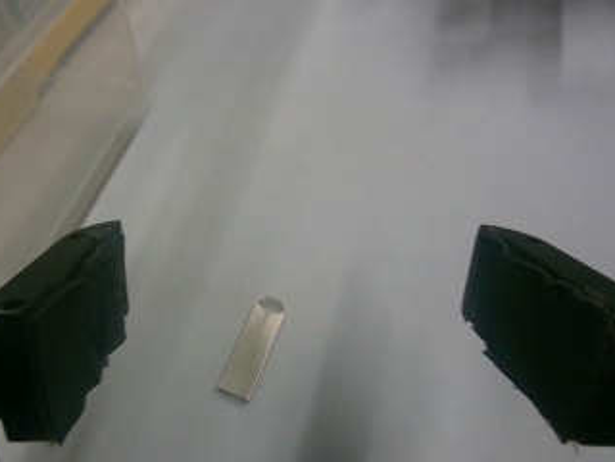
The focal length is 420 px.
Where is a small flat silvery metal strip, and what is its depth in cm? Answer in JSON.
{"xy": [252, 347], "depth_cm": 15.5}
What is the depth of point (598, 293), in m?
0.065
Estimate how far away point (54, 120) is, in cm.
14.7
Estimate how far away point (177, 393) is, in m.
0.148
